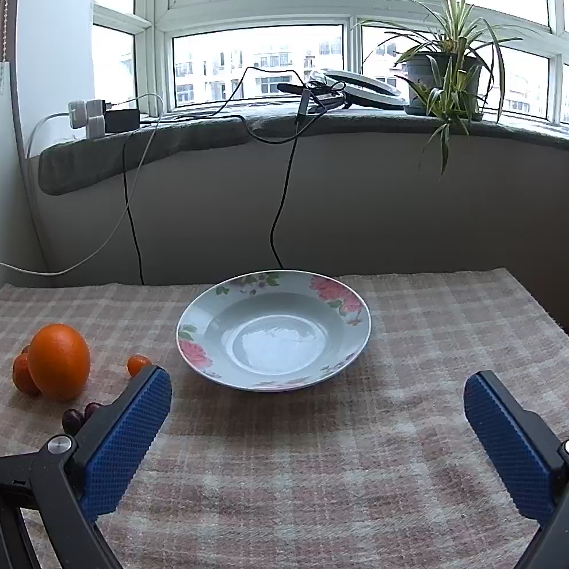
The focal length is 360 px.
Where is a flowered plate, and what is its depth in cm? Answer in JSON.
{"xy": [275, 331], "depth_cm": 35.0}
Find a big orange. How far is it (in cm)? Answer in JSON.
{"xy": [58, 352], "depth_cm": 24.2}
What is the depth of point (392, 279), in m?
0.448
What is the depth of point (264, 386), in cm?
25.4
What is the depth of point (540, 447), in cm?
6.2
